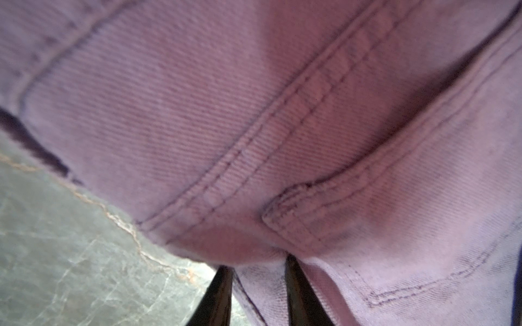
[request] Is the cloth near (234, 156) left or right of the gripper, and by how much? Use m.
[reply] left by 0.008 m
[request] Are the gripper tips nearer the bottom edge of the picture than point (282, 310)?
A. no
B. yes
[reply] A
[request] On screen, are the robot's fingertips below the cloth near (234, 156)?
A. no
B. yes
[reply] B
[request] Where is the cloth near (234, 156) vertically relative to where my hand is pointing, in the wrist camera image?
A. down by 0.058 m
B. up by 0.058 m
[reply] B
